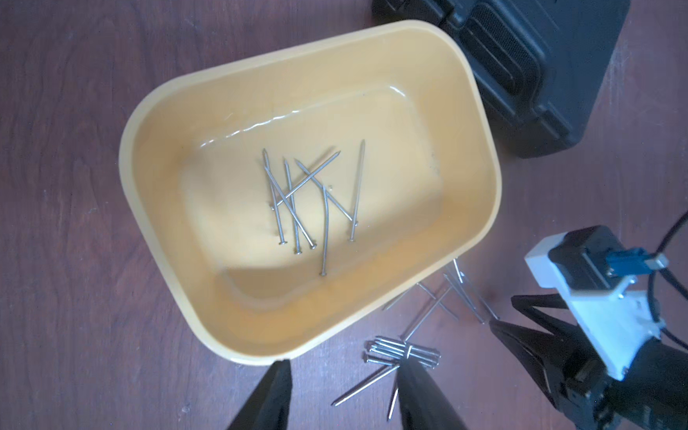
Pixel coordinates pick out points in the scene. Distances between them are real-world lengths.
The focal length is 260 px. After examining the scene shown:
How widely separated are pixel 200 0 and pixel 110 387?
0.277m

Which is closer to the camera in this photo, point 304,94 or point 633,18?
point 304,94

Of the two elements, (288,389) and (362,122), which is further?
(362,122)

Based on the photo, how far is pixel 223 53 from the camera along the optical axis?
0.211m

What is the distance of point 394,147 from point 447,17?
0.103m

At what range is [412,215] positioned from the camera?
26.1 cm

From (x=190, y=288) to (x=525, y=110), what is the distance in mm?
303

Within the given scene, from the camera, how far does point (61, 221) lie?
17.9cm

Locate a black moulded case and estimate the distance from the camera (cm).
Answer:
(526, 57), 23.4 cm

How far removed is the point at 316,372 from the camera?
0.765 ft

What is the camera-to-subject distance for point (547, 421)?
32.4 centimetres

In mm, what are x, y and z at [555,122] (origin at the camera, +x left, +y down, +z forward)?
(-196, -80, 242)

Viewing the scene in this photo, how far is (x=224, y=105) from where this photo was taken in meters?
0.178

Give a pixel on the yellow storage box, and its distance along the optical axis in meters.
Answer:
[457, 204], 0.244 meters

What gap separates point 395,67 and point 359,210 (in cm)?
12.3

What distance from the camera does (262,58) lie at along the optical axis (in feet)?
0.515

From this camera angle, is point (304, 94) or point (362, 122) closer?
point (304, 94)

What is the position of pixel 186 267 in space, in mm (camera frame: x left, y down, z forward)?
(101, 31, 168)

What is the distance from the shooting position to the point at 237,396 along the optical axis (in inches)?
8.38
